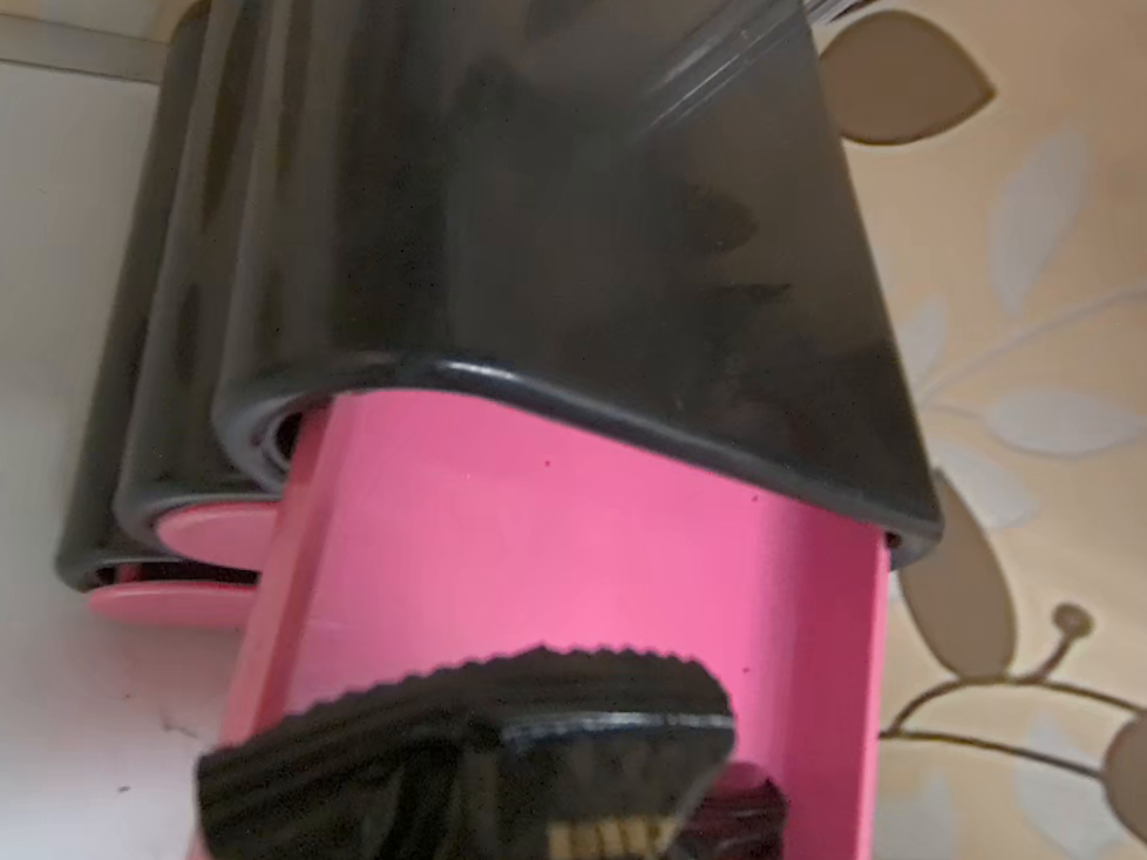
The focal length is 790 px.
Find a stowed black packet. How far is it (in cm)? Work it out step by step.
Pixel: (415, 786)
Edges: (210, 852), (669, 852)
Apparent span = 669 - 210 = 459 px
Real span ≈ 4.2 cm
Depth = focal length * real span / apparent span = 790 * 4.2 / 459 = 7.2 cm
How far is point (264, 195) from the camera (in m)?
0.14
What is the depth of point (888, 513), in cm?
19.0
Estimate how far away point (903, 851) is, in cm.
47.6
